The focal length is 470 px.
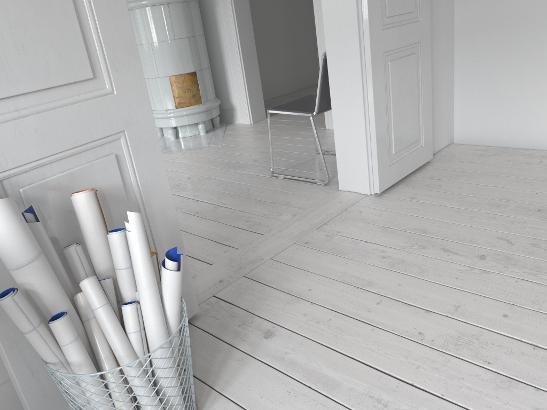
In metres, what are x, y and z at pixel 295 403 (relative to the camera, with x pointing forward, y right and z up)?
(1.36, 0.06, -0.58)

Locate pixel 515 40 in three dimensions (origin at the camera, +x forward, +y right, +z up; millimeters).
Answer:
(2952, 1506, 1017)

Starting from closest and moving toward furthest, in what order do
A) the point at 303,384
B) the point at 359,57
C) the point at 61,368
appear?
the point at 61,368, the point at 303,384, the point at 359,57

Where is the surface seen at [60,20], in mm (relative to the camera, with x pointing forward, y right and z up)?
(1254, -565, 486)

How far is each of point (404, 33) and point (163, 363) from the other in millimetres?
2191

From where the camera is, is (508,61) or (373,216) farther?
(508,61)

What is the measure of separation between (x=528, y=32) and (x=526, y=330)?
2134 mm

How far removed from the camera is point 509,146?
10.5 feet

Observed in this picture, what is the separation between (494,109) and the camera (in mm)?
3185

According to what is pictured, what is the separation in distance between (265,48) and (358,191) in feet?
12.8

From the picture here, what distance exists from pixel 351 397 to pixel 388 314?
0.41 m

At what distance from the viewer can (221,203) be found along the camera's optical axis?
9.61ft

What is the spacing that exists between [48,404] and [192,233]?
1332 millimetres

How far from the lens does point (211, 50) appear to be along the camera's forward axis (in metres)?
5.00

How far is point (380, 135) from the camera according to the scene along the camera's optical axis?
8.46ft

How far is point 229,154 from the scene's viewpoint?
401 centimetres

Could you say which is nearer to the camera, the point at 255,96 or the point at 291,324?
the point at 291,324

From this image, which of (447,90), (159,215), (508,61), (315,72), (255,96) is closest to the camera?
(159,215)

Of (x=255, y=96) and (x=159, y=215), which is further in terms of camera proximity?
(x=255, y=96)

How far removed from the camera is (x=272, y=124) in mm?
4862

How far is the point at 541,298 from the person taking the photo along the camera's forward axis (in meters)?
1.64

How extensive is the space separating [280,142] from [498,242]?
2.38 metres

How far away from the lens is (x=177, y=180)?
3530 mm
